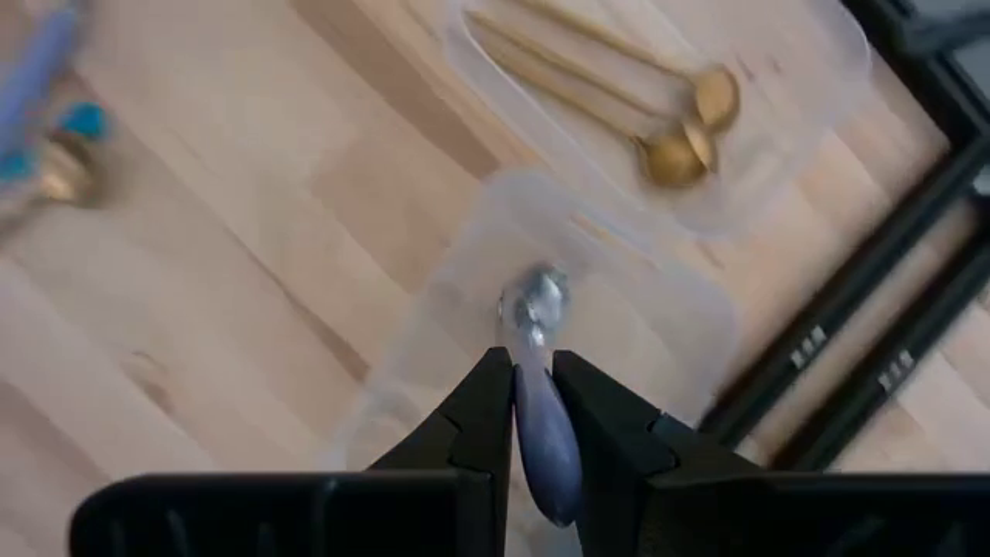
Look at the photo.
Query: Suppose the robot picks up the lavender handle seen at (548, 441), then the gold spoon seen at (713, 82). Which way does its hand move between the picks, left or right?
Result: right
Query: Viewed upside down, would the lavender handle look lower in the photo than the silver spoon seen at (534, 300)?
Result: no
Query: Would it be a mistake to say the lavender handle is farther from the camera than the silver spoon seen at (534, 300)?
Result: yes
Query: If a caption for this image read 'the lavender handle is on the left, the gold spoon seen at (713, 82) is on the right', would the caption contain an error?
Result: no
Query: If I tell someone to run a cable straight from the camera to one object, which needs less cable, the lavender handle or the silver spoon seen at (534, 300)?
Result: the lavender handle
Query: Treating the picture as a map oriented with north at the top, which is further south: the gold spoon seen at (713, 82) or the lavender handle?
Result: the lavender handle
